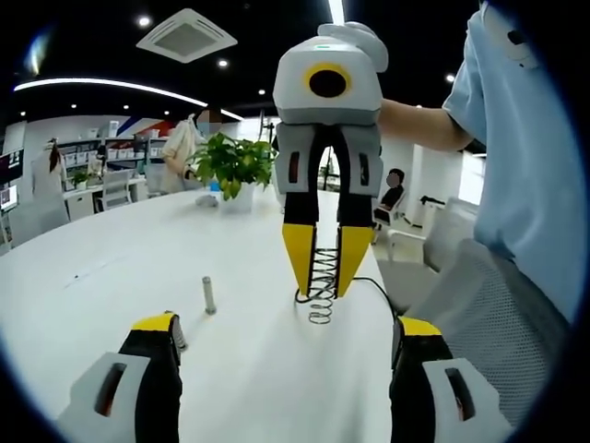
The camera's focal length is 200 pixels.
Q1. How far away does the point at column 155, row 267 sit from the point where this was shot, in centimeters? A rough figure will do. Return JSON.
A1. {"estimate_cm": 33}

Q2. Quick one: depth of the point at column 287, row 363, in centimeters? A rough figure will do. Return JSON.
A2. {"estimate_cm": 18}

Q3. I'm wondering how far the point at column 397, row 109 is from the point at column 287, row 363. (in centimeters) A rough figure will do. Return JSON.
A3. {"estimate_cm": 36}

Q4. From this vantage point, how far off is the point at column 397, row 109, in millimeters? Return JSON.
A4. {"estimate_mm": 206}

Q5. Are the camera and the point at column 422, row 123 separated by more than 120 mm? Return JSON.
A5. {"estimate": true}

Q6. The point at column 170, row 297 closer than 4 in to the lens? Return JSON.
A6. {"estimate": false}

